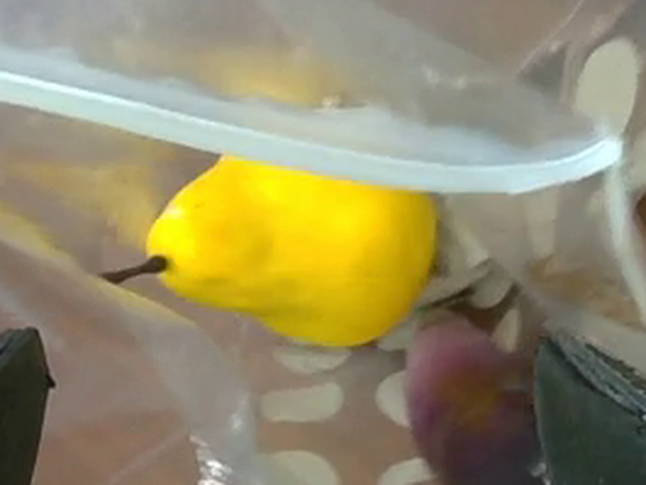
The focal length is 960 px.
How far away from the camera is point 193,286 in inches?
10.54

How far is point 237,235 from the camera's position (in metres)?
0.266

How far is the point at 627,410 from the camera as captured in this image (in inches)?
4.24

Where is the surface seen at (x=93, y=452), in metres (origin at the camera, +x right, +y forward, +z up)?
(-0.112, 0.465, -0.102)

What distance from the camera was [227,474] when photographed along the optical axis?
42.7 centimetres

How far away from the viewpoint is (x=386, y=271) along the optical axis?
292 mm

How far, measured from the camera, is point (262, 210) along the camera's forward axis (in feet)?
0.885

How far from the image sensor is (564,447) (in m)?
0.130

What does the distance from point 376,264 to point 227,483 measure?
0.180m

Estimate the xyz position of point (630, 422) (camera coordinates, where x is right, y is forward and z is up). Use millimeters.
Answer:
(33, 106, -20)

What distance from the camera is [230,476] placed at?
1.398ft

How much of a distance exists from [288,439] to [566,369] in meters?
0.293

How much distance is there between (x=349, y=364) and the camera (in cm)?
40.0

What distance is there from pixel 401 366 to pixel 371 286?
0.102m

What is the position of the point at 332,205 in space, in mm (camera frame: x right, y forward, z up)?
(3, 279, 11)
